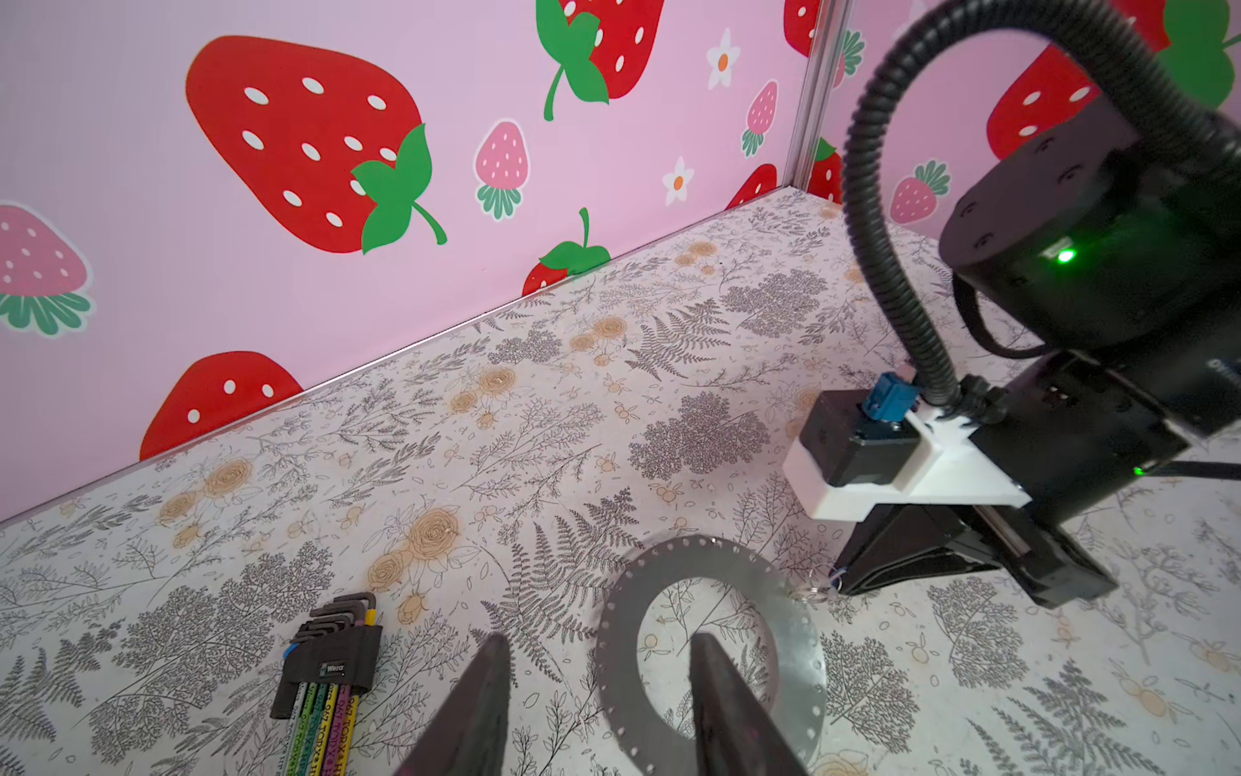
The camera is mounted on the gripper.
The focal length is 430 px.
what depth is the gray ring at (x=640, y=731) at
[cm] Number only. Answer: 26.0
